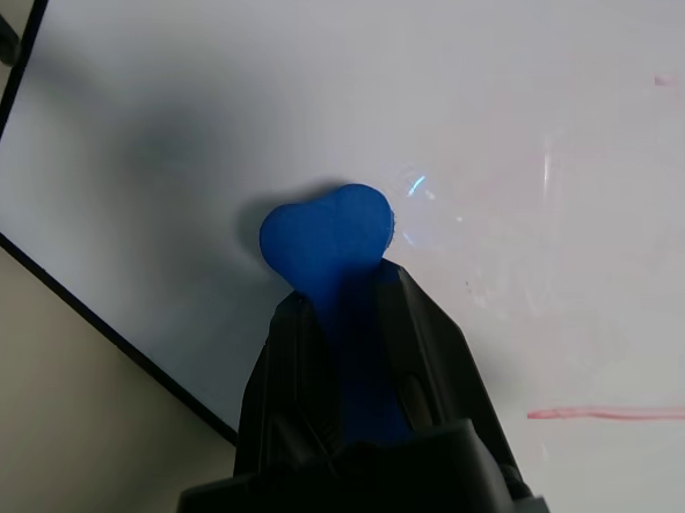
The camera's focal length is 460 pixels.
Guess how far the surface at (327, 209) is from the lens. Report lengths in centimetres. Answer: I'd estimate 12.5 cm.
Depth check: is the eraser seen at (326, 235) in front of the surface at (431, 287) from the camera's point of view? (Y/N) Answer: Y
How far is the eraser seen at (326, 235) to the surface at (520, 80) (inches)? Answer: Somewhere around 3.0 in.
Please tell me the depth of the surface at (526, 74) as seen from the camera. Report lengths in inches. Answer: Depth: 5.3 in.
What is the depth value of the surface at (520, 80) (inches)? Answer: Looks like 5.3 in.
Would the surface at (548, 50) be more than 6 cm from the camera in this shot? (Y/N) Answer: Y
